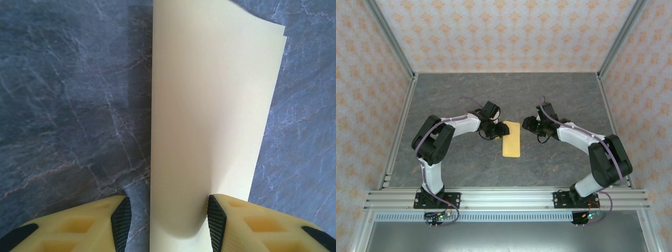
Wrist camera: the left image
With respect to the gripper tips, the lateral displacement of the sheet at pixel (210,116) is 20 millimeters to the right.
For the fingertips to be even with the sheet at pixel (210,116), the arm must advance 22 millimeters.
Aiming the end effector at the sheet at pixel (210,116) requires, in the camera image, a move up.
